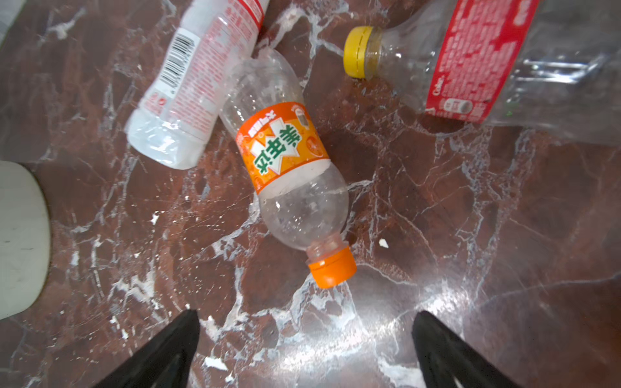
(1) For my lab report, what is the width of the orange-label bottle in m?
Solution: 0.052
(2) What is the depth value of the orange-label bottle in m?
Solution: 0.135
